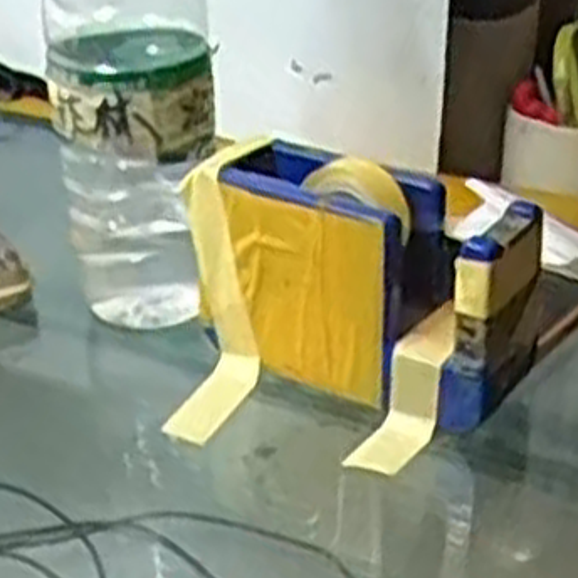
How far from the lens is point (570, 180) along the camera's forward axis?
67.3cm

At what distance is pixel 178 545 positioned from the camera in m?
0.670

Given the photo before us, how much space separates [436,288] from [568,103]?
23.8cm

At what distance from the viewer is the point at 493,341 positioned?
0.432 m

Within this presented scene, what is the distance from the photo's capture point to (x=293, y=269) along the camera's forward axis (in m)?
0.475

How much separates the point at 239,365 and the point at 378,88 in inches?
8.92

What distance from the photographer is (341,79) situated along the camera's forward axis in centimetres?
68.4

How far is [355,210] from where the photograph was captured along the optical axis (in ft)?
1.487

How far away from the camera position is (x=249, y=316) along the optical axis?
49.5cm

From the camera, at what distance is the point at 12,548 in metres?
0.640

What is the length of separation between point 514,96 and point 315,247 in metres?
0.279

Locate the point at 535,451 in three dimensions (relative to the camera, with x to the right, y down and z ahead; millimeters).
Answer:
(148, 97, 726)

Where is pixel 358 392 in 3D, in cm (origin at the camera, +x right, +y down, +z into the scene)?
(2.7, 4.1, 47.9)

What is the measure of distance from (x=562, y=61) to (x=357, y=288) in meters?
0.262

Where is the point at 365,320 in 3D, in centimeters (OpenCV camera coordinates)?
(2.9, 1.2, 46.3)

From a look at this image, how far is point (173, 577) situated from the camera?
649mm
